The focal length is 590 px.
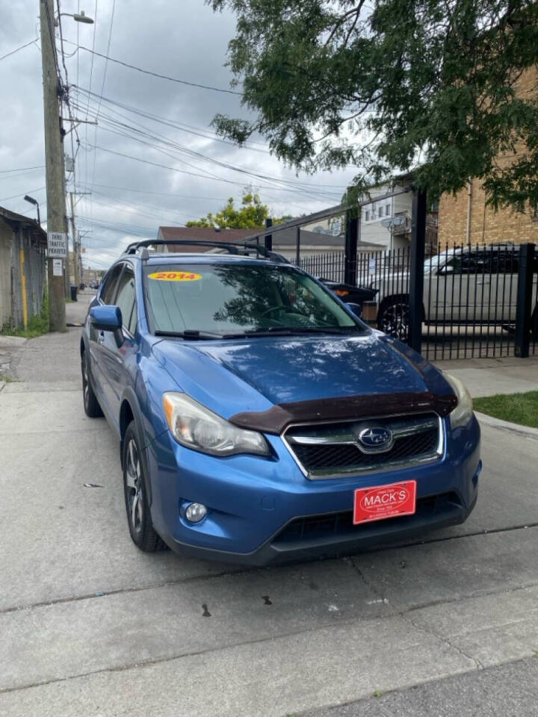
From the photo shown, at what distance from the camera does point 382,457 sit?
9.27 ft

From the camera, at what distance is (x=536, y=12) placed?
6.09 meters

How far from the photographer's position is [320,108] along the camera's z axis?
7.48m

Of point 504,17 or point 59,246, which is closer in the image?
point 504,17

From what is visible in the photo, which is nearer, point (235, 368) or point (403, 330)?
point (235, 368)

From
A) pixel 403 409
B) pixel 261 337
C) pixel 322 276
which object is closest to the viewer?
pixel 403 409

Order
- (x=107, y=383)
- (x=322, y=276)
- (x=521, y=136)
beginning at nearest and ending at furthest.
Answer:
(x=107, y=383) < (x=521, y=136) < (x=322, y=276)

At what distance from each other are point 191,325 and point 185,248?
1286 inches

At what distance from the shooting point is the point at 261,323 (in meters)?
4.06

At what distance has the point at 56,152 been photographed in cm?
1546

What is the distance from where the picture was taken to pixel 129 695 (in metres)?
2.33

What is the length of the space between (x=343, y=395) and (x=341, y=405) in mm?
88

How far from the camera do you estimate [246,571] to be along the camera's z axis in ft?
10.8

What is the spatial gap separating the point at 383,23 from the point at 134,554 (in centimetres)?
609

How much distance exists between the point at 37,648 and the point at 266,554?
1.09 meters

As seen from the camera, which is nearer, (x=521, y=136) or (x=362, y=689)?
(x=362, y=689)

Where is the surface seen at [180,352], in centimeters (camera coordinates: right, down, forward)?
(-50, -3, 337)

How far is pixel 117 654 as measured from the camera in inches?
102

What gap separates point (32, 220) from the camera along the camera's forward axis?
1467 cm

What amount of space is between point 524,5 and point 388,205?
98.3 ft

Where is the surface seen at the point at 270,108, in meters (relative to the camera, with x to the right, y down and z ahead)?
(0.02, -3.14, 7.46)

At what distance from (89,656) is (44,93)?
1594cm

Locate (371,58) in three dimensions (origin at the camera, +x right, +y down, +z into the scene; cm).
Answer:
(109, -319, 631)
